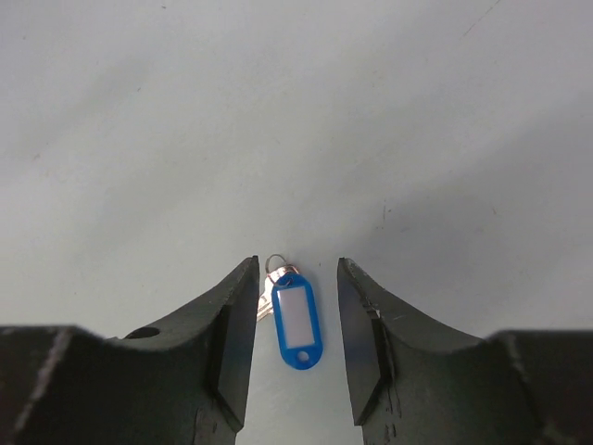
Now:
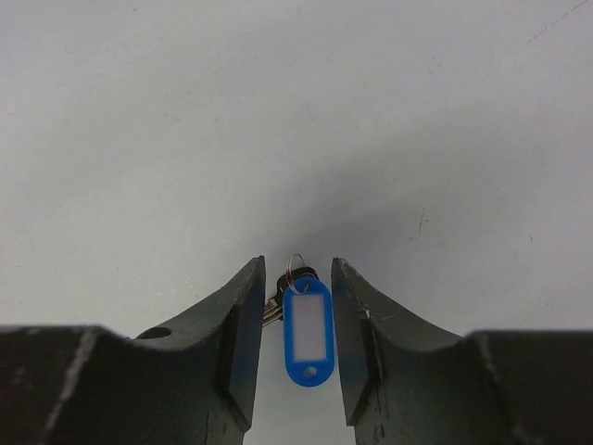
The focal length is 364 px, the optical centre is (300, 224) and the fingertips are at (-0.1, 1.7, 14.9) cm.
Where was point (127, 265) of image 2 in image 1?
[149, 282]
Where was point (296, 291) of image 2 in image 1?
[279, 285]
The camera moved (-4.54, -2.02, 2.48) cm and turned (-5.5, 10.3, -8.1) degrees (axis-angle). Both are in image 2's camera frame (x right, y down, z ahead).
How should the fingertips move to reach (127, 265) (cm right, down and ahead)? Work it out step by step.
Match in image 1: (149, 282)
Lens distortion: small
Corrected for the turn = (149, 282) rotated by (5.5, -10.3, 8.1) degrees = (62, 222)
Shift in x = 62 - 127 = -65 px
Pixels from centre = 62 - 300 = -238 px
Depth = (focal length · move right - pixels from centre · move ahead) / shift = (364 · (-4.54) - (-238) · 2.48) / (-65) = (-1652.56 - (-590.24)) / (-65) = -1062.32 / (-65) = 16.3 cm
Right of the camera = (x - centre x) · depth / focal length = (127 - 300) · 16.3 / 364 = -7.7 cm
Down from the camera = (y - centre y) · depth / focal length = (265 - 224) · 16.3 / 364 = 1.8 cm
From the fingertips = (right, down, depth) - fingertips = (-7.7, 1.8, 16.3) - (-0.1, 1.7, 14.9) = (-7.6, 0.1, 1.4) cm
Between the fingers? no
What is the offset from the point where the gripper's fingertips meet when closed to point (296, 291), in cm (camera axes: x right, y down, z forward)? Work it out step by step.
Match in image 1: (279, 285)
Lens distortion: small
Corrected for the turn = (279, 285) rotated by (5.5, -10.3, 8.1) degrees = (207, 242)
Shift in x = 207 - 296 = -89 px
Pixels from centre = 207 - 300 = -93 px
Depth = (focal length · move right - pixels from centre · move ahead) / shift = (364 · (-4.54) - (-93) · 2.48) / (-89) = (-1652.56 - (-230.64)) / (-89) = -1421.92 / (-89) = 16.0 cm
Right of the camera = (x - centre x) · depth / focal length = (296 - 300) · 16.0 / 364 = -0.2 cm
Down from the camera = (y - centre y) · depth / focal length = (291 - 224) · 16.0 / 364 = 2.9 cm
From the fingertips = (right, down, depth) - fingertips = (-0.2, 2.9, 16.0) - (-0.1, 1.7, 14.9) = (-0.1, 1.2, 1.1) cm
Between the fingers? maybe
